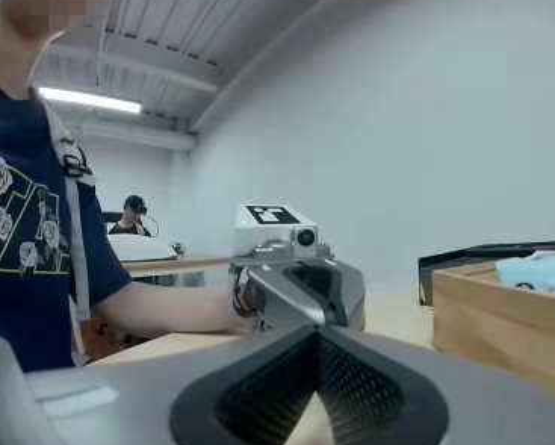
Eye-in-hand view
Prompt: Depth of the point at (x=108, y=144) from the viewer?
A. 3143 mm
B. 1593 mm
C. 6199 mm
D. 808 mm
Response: A

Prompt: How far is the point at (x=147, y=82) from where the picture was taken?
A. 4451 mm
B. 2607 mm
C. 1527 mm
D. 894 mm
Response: B

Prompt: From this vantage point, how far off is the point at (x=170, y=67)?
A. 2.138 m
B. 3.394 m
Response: A

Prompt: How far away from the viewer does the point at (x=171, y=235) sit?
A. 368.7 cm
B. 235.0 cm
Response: A

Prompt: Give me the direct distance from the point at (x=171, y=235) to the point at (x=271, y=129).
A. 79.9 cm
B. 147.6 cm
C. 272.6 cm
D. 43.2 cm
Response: C

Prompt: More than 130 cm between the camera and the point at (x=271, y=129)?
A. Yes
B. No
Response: A

